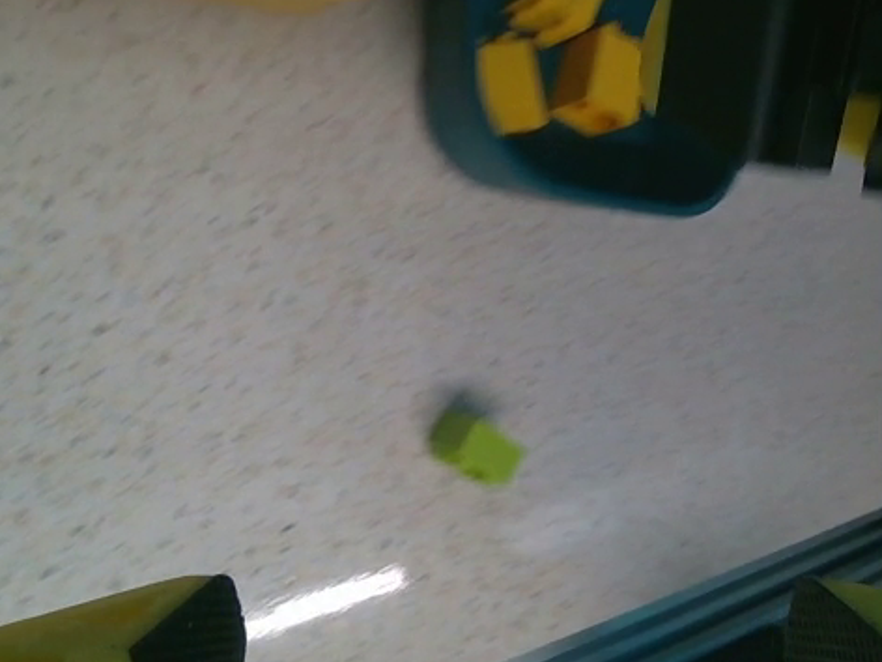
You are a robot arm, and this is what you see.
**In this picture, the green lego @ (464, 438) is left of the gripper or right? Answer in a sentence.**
Relative to the end effector, the green lego @ (464, 438) falls on the left.

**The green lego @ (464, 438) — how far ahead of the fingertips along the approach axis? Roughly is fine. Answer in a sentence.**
The remaining forward travel before the fingers are even with the green lego @ (464, 438) is 21 centimeters.

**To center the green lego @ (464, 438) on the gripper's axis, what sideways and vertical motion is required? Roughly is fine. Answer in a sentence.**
In gripper coordinates, pointing the fingers straight at the green lego @ (464, 438) calls for a shift of 2 centimeters to the left and 11 centimeters down.

